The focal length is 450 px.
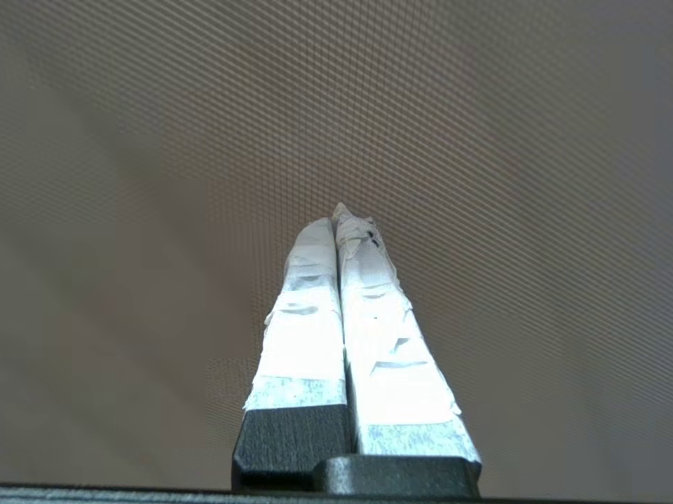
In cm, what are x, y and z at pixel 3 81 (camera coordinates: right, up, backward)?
(-13.7, 7.0, -17.4)

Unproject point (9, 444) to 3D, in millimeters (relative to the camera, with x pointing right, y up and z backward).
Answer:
(-294, -173, -379)

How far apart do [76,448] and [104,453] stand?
0.95 inches

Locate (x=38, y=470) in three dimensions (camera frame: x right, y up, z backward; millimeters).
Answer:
(-286, -210, -406)

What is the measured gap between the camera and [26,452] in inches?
15.21

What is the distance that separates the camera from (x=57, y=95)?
0.579 feet

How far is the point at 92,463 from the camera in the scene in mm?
380

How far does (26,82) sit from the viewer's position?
17.4 cm

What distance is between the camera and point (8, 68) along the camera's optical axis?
170 millimetres

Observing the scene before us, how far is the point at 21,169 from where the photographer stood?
8.01 inches

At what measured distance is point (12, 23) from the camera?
15.8 centimetres

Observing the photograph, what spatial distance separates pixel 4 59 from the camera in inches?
6.61

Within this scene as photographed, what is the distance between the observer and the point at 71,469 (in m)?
0.396
